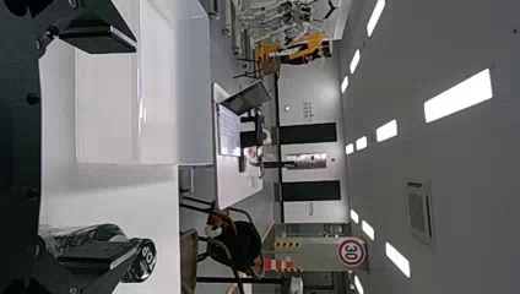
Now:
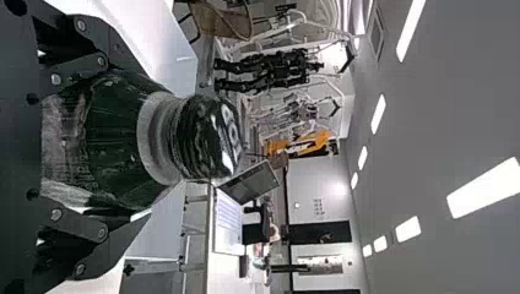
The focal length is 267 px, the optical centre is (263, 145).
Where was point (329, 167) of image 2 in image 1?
[320, 71]
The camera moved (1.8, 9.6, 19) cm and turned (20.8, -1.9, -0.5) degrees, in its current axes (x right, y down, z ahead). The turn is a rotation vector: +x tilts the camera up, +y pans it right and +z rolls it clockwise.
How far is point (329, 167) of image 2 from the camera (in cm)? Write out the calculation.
Match in image 1: (320, 71)
Lens distortion: small
Corrected for the turn = (320, 71) rotated by (-20.8, 1.9, 0.5) degrees = (328, 170)
Disparity in y = 170 − 167 = 3 px, too small to triangulate
Depth ≈ 788.8 cm
